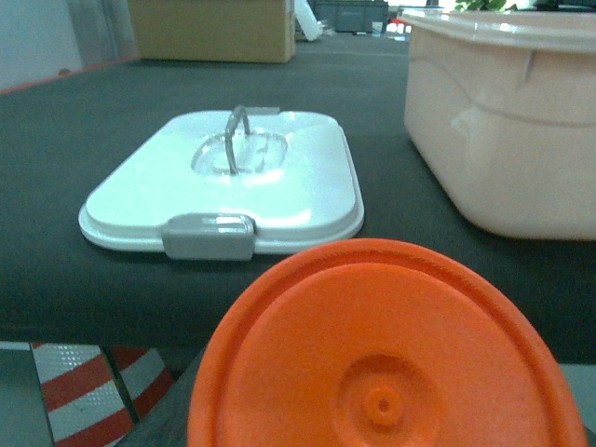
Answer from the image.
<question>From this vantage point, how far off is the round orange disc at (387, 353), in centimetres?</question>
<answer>7.4 centimetres</answer>
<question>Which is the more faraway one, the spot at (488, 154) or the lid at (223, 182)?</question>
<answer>the lid at (223, 182)</answer>
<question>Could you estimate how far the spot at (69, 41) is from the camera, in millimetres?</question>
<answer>984 millimetres</answer>
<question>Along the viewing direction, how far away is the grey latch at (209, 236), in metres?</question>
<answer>0.281 metres</answer>
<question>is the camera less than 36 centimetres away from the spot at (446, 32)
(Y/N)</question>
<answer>Y</answer>
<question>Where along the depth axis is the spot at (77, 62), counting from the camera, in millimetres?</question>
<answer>1013 millimetres</answer>
